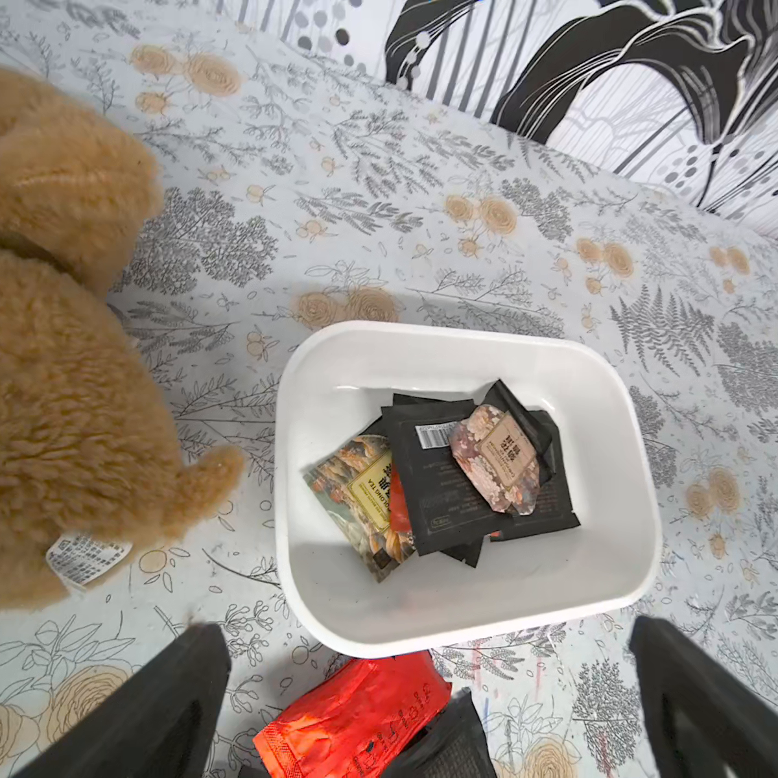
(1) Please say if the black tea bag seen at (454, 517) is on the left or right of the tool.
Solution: right
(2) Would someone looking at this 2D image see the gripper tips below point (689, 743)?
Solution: no
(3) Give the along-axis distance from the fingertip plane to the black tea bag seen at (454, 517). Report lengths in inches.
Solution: 6.0 in
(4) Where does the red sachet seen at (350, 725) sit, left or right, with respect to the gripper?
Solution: left
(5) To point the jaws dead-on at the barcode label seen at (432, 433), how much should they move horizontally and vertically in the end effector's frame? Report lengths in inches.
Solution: 0.4 in right, 2.7 in down
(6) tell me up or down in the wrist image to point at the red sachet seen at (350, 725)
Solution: down
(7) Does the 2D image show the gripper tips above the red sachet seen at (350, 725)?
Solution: yes
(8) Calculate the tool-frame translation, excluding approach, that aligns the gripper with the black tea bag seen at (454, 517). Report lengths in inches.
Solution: 0.9 in right, 4.1 in down
